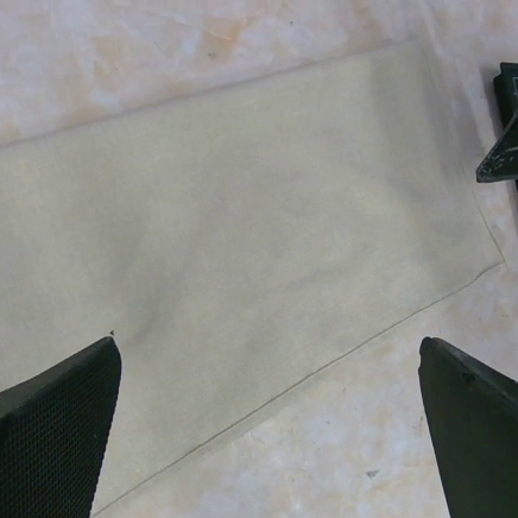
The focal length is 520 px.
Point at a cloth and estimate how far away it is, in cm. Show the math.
Location: (231, 226)
Edges: (119, 116), (215, 436)
Size in the image = √((215 - 119)² + (436 - 116)²) = 334 px
Real size ≈ 23.7 cm
Depth = focal length · real size / size in the image = 520 · 23.7 / 334 = 36.9 cm
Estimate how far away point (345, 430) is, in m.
0.41
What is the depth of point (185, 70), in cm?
39.2
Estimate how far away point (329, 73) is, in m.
0.45
